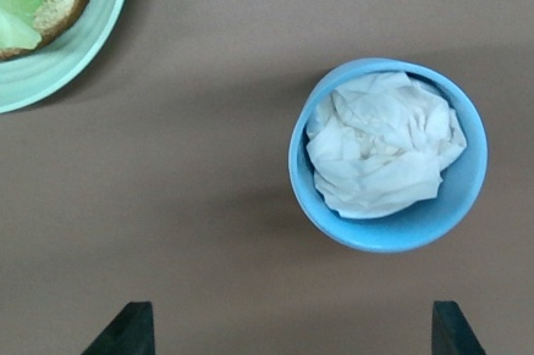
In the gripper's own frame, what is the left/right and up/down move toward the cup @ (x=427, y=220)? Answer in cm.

5.6 cm to the right; 2.0 cm up

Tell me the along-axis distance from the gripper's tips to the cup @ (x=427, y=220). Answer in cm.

4.7 cm

